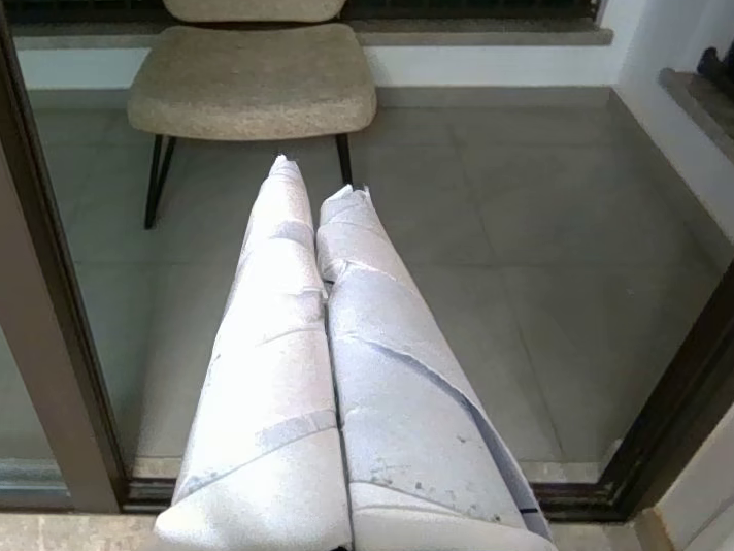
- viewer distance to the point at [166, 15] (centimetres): 209.5
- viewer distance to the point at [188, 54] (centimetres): 173.2
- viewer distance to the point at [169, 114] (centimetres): 153.7
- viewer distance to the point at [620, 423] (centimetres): 148.9
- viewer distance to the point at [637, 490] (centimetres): 116.0
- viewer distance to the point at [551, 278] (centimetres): 176.1
